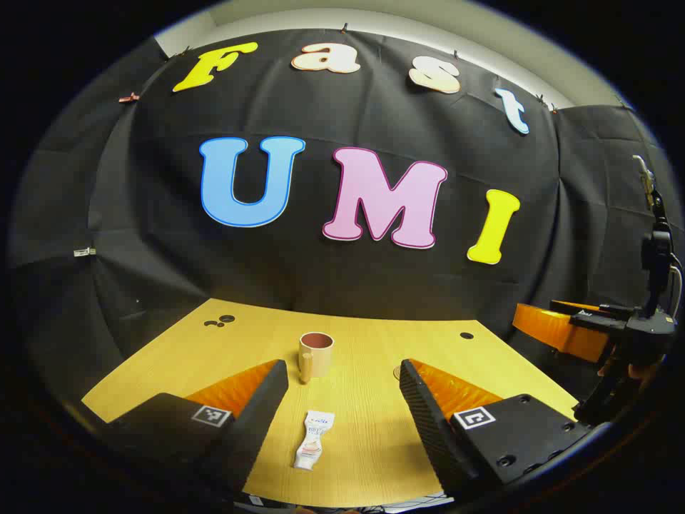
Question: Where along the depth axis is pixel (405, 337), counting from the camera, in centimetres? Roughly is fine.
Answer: 76 cm

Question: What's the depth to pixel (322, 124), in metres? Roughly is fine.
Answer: 0.61 m

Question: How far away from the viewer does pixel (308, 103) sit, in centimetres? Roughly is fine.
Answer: 58 cm

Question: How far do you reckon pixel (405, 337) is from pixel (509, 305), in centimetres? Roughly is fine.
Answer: 60 cm

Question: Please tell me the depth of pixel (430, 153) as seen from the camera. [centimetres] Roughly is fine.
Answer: 66 cm

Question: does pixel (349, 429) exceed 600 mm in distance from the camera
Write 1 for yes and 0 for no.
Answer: 0

